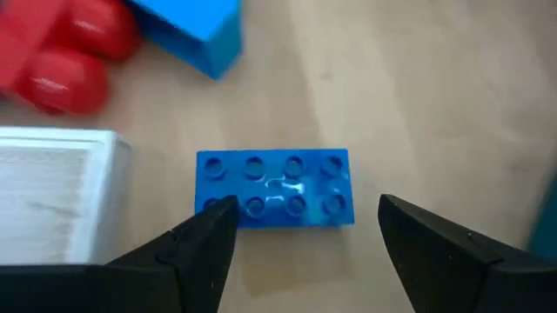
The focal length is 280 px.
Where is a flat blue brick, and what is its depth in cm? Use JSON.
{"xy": [274, 186], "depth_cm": 11.5}
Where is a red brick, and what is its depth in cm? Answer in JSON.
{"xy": [61, 52], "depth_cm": 11.6}
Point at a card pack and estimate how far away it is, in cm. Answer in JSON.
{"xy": [52, 200], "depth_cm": 10.4}
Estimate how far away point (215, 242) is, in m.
0.079
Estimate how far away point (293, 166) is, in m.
0.118
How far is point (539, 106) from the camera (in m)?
0.157
